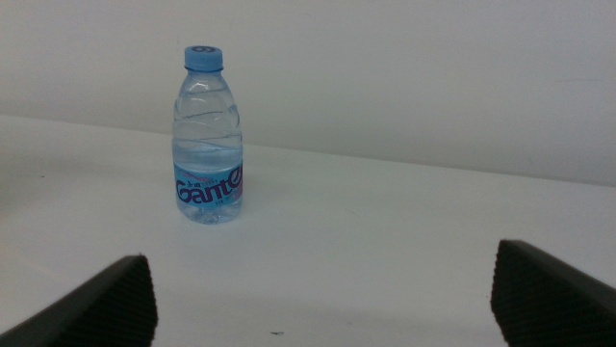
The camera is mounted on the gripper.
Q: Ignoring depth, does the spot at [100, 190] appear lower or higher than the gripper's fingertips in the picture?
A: Higher
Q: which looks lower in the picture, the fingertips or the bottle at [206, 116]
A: The fingertips
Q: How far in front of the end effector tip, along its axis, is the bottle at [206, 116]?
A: About 27.2 cm
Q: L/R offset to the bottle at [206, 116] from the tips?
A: Left by 9.5 cm
